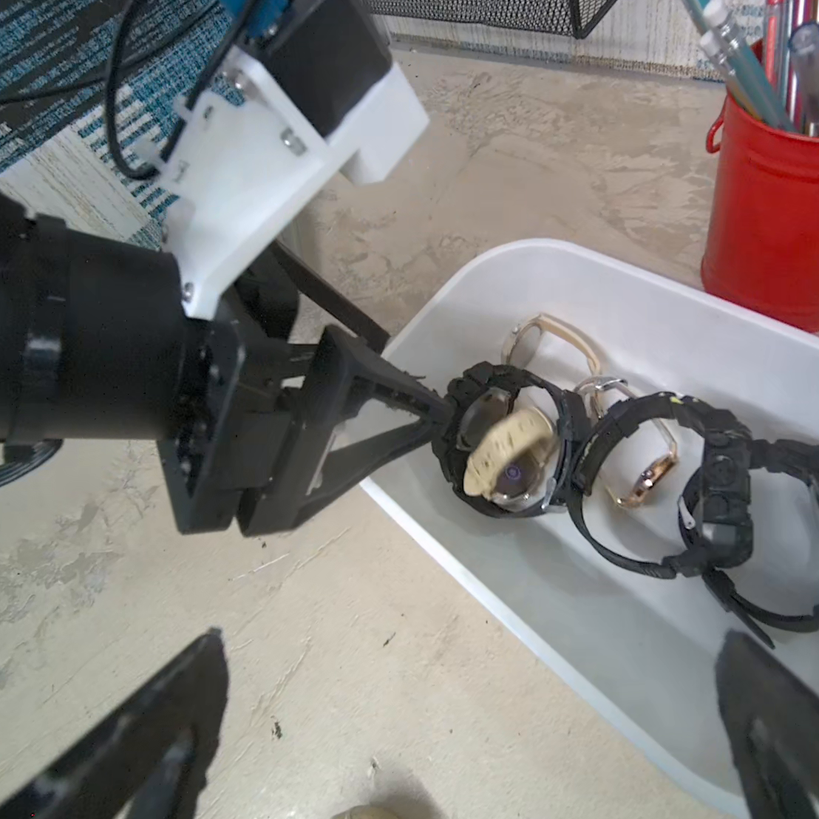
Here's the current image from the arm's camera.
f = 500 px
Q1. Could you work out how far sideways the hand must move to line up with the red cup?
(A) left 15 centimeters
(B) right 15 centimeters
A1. (B)

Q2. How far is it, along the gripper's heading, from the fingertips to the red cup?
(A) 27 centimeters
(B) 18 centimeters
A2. (B)

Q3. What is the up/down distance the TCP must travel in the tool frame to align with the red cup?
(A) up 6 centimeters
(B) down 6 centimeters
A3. (A)

